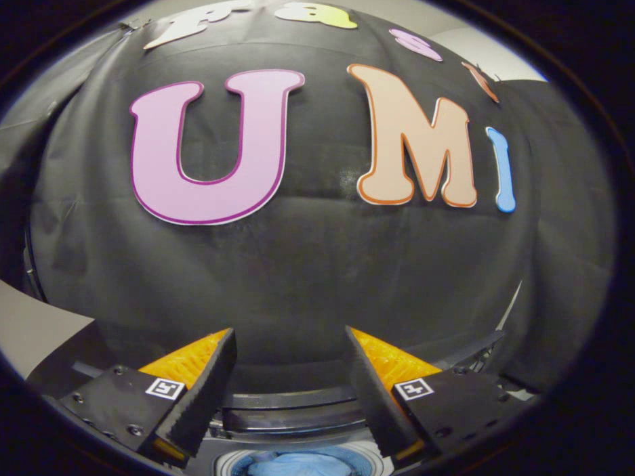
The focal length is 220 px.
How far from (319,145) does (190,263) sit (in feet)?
0.962

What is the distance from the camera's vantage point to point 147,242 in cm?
29.4

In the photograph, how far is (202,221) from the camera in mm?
303

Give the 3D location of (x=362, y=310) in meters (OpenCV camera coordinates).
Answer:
(0.086, 0.152, 0.384)

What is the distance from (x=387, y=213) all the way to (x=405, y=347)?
36.2 cm

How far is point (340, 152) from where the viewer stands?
1.035 ft

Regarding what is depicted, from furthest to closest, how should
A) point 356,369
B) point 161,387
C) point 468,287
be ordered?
1. point 468,287
2. point 356,369
3. point 161,387

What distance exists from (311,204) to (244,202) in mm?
98

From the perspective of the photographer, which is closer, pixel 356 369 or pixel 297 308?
pixel 356 369

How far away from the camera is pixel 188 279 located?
0.318 m

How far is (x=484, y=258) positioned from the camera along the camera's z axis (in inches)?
17.30

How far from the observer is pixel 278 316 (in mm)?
356

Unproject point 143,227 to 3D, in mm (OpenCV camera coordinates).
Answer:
(-289, -23, 288)

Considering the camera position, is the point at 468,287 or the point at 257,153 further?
the point at 468,287

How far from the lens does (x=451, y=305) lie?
0.437 metres

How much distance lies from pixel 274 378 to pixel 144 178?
1.697 feet

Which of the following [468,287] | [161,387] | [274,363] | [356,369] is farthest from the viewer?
[468,287]

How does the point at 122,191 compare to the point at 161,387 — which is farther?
the point at 122,191

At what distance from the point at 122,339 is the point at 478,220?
0.875 meters

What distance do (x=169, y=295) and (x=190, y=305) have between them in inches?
1.74

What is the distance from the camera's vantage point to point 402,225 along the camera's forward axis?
362mm

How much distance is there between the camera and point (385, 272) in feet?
1.229

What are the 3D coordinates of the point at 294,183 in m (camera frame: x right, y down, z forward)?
(-0.032, -0.092, 0.314)
